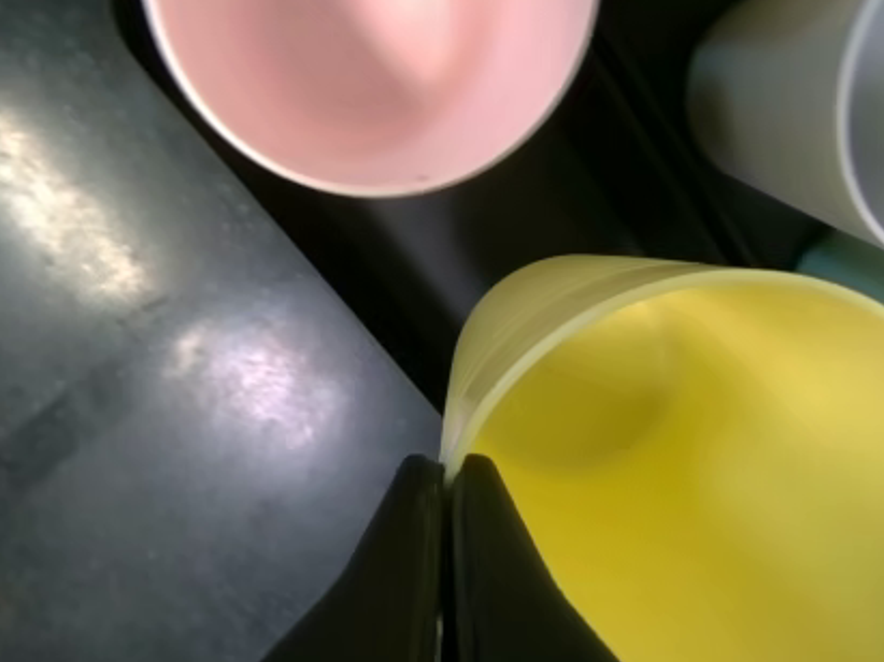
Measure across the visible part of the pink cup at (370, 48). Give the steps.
True size ≈ 7.3 cm
Opposite edges: (160, 48), (583, 48)
Size in pixels = 583 - 160 = 423 px
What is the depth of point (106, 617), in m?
0.235
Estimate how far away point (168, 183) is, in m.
0.206
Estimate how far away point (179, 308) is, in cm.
21.5
